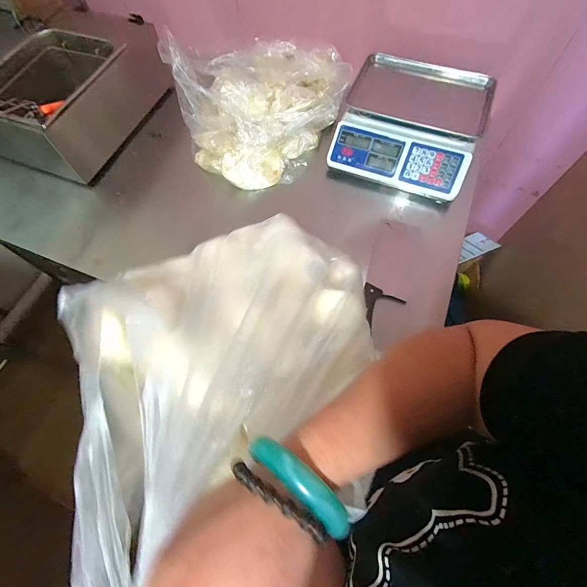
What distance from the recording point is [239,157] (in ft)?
2.382

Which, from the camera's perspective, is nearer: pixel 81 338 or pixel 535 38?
pixel 81 338

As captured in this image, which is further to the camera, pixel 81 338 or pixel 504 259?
pixel 504 259

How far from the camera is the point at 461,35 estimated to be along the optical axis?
0.790 meters

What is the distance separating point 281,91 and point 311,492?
85.6 centimetres

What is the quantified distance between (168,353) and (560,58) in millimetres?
1070

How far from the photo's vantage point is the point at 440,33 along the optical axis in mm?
800

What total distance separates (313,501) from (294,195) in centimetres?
70.6

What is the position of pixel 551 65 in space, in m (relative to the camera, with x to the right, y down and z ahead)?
(0.627, -0.555, 0.761)

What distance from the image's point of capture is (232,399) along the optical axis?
0.230 meters

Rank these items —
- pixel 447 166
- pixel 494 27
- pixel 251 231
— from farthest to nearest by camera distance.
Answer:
1. pixel 494 27
2. pixel 447 166
3. pixel 251 231

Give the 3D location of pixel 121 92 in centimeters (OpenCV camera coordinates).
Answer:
(-49.0, -57.3, 89.1)

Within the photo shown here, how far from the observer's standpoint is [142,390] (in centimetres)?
25.4

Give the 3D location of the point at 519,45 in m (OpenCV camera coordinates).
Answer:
(0.552, -0.606, 0.763)

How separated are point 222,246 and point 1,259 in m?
1.332

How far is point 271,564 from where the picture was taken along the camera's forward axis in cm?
13.8

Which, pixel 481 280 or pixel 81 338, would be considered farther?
pixel 481 280

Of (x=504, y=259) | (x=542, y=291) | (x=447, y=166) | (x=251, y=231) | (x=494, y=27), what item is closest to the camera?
(x=251, y=231)

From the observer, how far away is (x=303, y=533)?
0.151 m

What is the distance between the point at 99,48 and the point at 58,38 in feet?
0.318

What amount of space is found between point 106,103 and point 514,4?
1.053 meters

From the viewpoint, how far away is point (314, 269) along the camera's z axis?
16.02 inches

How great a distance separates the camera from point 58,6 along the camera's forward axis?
0.807 metres
